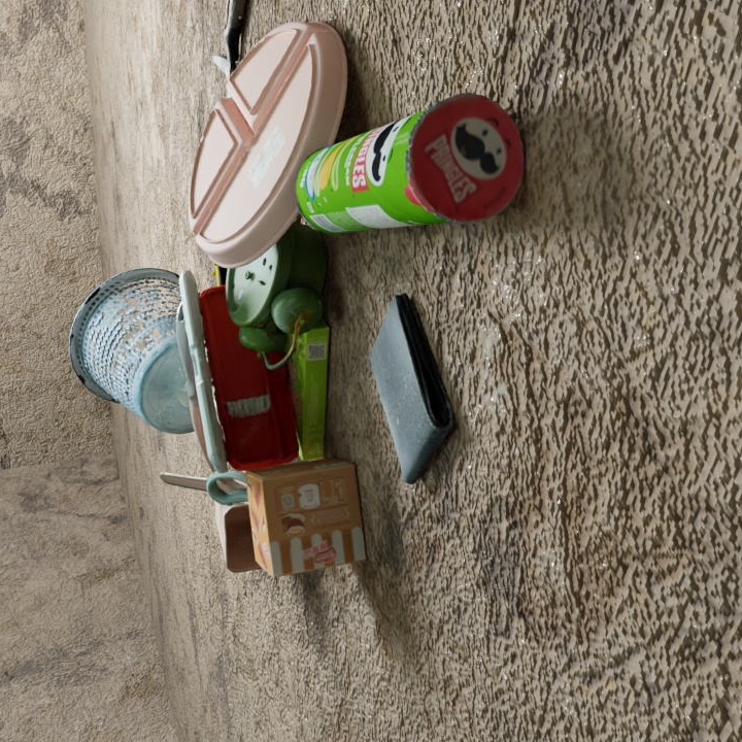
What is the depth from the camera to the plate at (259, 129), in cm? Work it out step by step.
Opposite edges: (324, 23), (210, 259)
Actual size across the line of sight: about 23.2 cm
Size in pixels = sqrt((324 - 210)^2 + (259 - 23)^2) = 262 px
Focal length: about 950 px
Distance from the camera = focal length * actual size / size in pixels = 950 * 23.2 / 262 = 84.1 cm
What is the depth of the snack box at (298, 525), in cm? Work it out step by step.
Opposite edges: (250, 526), (361, 510)
Actual size across the line of sight: about 10.8 cm
Size in pixels = sqrt((361 - 250)^2 + (526 - 510)^2) = 112 px
Distance from the camera = focal length * actual size / size in pixels = 950 * 10.8 / 112 = 91.6 cm
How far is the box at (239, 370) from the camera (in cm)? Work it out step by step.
Opposite edges: (220, 285), (256, 470)
Actual size across the line of sight: about 18.9 cm
Size in pixels = sqrt((256 - 220)^2 + (470 - 285)^2) = 188 px
Distance from the camera = focal length * actual size / size in pixels = 950 * 18.9 / 188 = 95.5 cm
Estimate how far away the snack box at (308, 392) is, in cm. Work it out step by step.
Opposite edges: (310, 328), (306, 460)
Actual size across the line of sight: about 13.6 cm
Size in pixels = sqrt((310 - 306)^2 + (460 - 328)^2) = 132 px
Distance from the camera = focal length * actual size / size in pixels = 950 * 13.6 / 132 = 97.9 cm
